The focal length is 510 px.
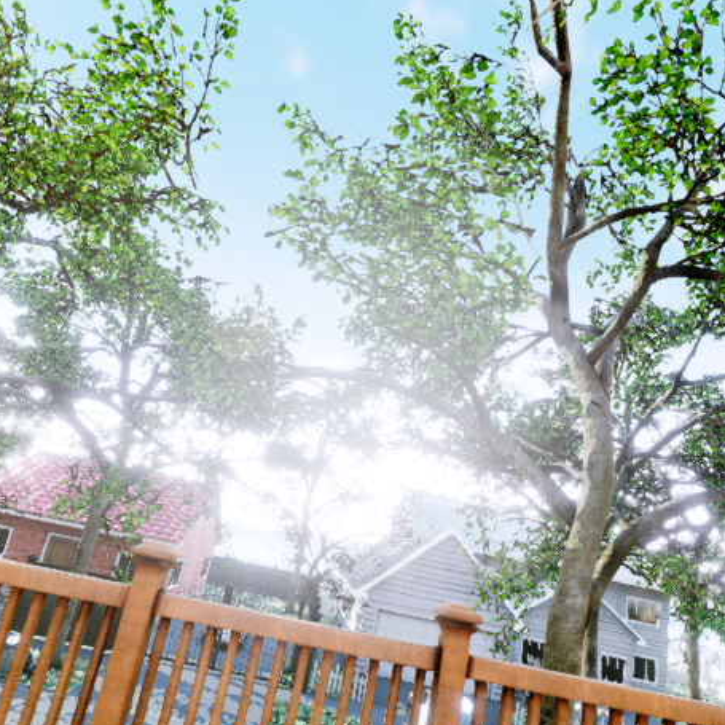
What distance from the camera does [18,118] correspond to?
8.23 meters

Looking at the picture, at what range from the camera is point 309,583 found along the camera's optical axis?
20.2 m

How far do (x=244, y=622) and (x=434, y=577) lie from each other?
20.5 m

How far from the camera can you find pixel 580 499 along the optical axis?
6984mm

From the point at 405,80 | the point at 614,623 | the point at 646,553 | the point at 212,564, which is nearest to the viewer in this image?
the point at 405,80

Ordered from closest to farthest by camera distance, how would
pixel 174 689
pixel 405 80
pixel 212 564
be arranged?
pixel 174 689 < pixel 405 80 < pixel 212 564

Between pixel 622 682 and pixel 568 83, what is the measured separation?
27.3 m

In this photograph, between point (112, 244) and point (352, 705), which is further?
point (352, 705)

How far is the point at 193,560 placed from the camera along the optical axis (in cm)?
2712

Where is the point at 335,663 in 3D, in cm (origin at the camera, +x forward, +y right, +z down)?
(2137, -121, 1352)

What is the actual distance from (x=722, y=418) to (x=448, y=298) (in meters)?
11.1

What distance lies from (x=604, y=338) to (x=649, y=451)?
11243 mm

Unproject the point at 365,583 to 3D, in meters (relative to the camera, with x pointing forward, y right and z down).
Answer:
(20.01, 0.12, 9.16)

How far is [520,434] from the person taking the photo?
18695 mm

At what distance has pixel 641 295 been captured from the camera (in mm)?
7535

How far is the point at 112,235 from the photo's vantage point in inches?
386

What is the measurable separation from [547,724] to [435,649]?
5.76 metres

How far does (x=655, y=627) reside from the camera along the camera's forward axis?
91.2 ft

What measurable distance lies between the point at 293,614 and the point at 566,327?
3063cm

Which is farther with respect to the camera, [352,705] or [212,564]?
[212,564]

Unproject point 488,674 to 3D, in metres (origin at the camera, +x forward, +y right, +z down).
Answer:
(1.67, 0.44, 1.09)

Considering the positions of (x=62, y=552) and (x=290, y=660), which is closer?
(x=290, y=660)

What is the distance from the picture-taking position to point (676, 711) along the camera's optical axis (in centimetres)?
168
